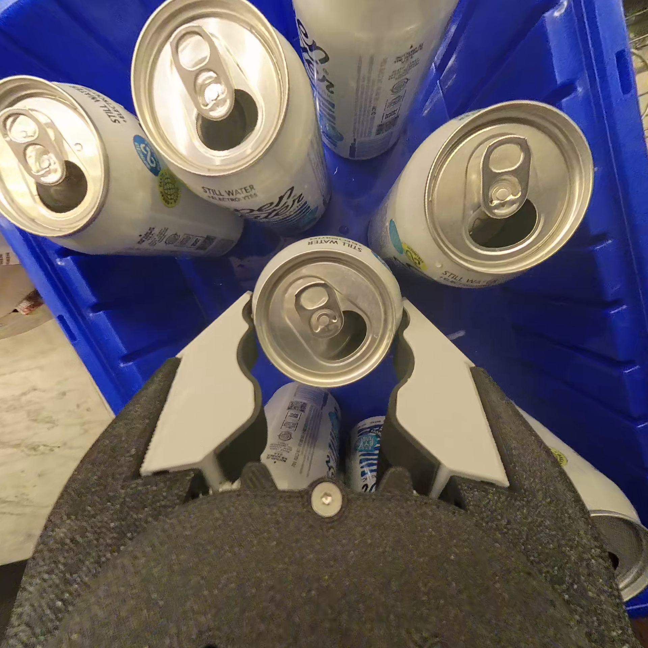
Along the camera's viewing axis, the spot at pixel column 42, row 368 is 0.375 m out.
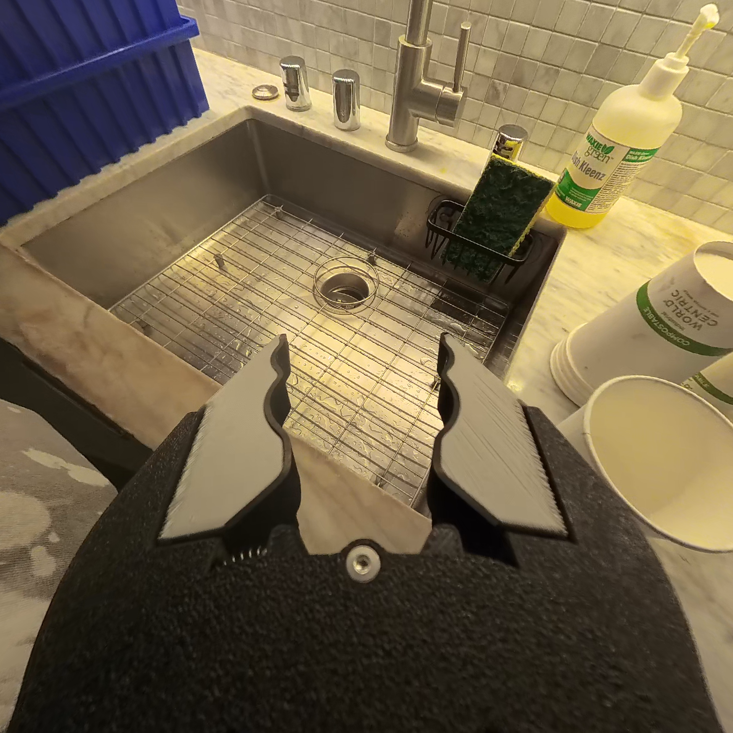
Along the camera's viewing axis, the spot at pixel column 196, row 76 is 0.476 m out.
